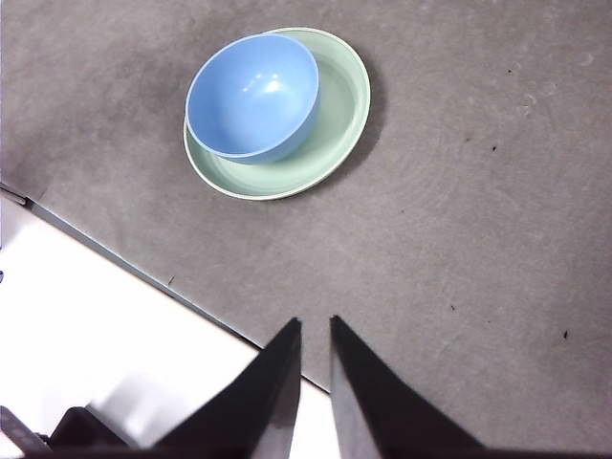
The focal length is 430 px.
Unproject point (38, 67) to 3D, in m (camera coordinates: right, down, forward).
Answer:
(-0.379, -0.222, 0.595)

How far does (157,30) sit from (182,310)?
0.369 m

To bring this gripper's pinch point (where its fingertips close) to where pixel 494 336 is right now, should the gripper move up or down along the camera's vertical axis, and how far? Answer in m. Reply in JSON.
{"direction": "down", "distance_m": 0.054}

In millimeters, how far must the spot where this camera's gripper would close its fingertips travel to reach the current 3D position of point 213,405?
49

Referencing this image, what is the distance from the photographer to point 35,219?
0.502 meters

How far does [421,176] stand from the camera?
394 millimetres

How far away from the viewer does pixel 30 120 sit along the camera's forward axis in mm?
562

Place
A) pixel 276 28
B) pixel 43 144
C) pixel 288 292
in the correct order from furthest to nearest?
pixel 43 144
pixel 276 28
pixel 288 292

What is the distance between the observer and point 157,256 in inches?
17.41

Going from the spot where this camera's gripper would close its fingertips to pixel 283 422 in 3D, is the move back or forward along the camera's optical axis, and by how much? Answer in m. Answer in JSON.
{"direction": "back", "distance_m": 0.031}

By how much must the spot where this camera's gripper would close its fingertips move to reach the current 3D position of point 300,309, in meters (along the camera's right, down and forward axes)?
(-0.013, 0.043, 0.261)

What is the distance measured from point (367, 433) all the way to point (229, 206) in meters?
0.384

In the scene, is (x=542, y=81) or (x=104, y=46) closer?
(x=542, y=81)

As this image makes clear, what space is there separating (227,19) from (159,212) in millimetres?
256

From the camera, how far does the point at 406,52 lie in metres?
0.445

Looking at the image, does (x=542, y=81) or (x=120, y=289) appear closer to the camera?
(x=542, y=81)

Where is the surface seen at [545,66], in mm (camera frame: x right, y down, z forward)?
(214, -150, 400)

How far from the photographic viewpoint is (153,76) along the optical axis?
530mm

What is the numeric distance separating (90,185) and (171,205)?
114 mm

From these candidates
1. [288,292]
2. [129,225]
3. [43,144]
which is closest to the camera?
[288,292]

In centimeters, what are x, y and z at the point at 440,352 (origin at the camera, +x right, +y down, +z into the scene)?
(10.0, 9.9, 34.3)

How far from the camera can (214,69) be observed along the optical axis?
442 millimetres

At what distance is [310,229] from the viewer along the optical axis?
1.335 feet

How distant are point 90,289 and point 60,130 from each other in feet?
0.731

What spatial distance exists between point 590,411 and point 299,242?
0.259 m

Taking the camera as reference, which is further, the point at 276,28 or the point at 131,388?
the point at 276,28

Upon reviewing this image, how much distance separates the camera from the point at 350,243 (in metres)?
0.391
